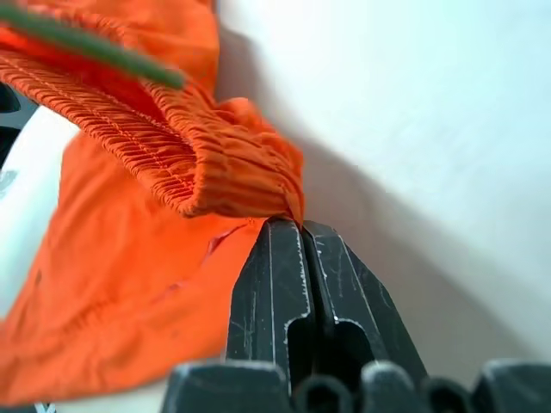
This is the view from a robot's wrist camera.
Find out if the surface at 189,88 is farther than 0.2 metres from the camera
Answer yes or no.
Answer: No.
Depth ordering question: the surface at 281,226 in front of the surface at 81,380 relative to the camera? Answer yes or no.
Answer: Yes.
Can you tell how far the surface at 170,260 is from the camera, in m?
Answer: Approximately 0.184 metres.
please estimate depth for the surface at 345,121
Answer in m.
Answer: Approximately 0.153 metres.
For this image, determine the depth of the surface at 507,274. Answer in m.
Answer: Approximately 0.098 metres.
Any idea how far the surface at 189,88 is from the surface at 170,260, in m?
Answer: Approximately 0.106 metres.
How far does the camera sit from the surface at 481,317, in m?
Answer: Approximately 0.097 metres.
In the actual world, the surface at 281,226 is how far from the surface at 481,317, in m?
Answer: Approximately 0.067 metres.
